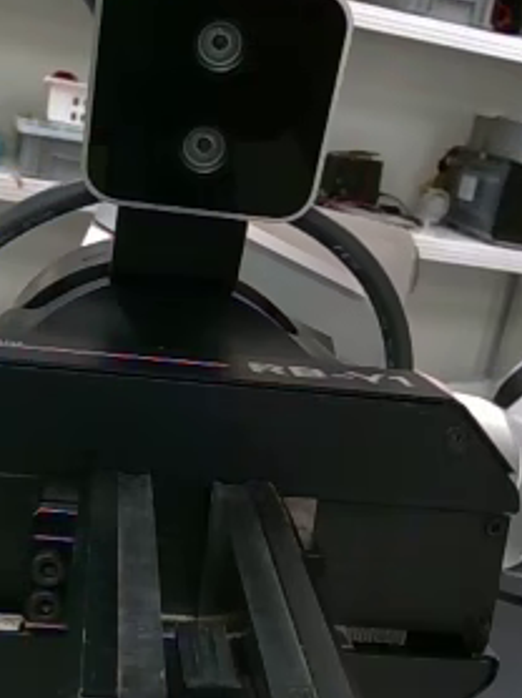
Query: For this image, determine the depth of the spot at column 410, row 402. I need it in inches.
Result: 6.2in
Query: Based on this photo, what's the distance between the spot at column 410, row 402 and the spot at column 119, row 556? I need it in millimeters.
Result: 56mm
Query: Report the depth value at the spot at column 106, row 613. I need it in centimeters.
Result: 11.3cm
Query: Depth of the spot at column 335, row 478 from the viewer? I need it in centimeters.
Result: 15.8cm
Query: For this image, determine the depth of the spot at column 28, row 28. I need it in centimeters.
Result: 283.5cm
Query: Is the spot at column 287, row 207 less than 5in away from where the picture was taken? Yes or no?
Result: no
